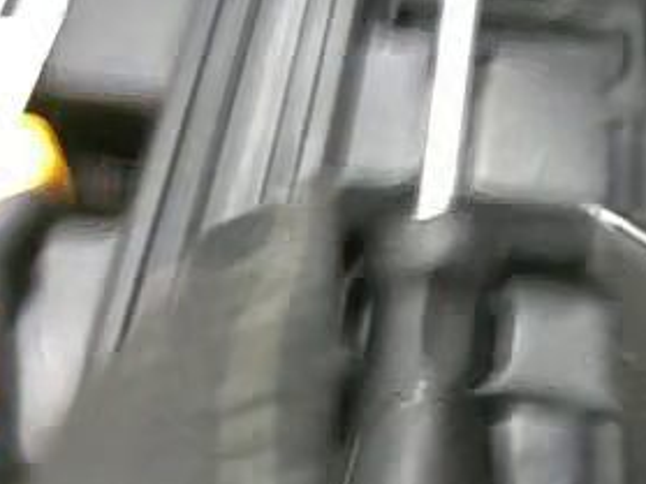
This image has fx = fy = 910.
<question>I wonder if the surface at <452, 295> is further away from the camera than the surface at <15, 438>.</question>
<answer>No</answer>
<question>I wonder if the surface at <610, 482> is further away from the camera than the surface at <195, 167>.</question>
<answer>No</answer>
<question>I wonder if the surface at <77, 369> is further away from the camera than the surface at <373, 47>.</question>
<answer>No</answer>
<question>What's the distance to the surface at <508, 438> from the camera position? In inches, please.</question>
<answer>4.5 inches</answer>
<question>Not the pixel distance, the real one: how far is the surface at <373, 47> from the surface at <195, 167>? In inches, please.</question>
<answer>1.4 inches</answer>
